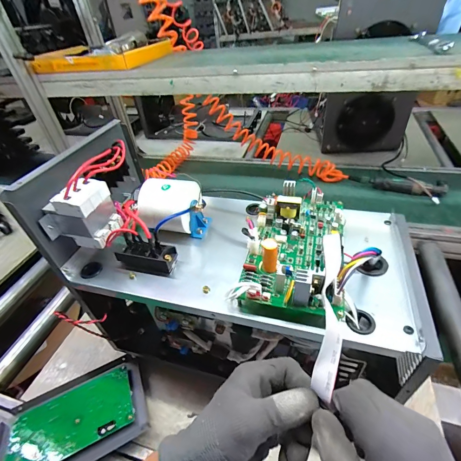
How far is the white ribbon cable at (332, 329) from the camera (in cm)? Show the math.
Endpoints: (337, 233), (323, 400)
Actual span ≈ 15.9 cm
Apparent span = √((337 - 323)² + (400 - 233)²) = 168 px
Focal length ≈ 280 px
Distance = focal length · actual span / apparent span = 280 · 15.9 / 168 = 26.5 cm
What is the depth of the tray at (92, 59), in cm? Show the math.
Endpoints: (29, 64), (172, 52)
Actual span ≈ 40.7 cm
Apparent span = √((172 - 29)² + (64 - 52)²) = 144 px
Distance = focal length · actual span / apparent span = 280 · 40.7 / 144 = 79.1 cm
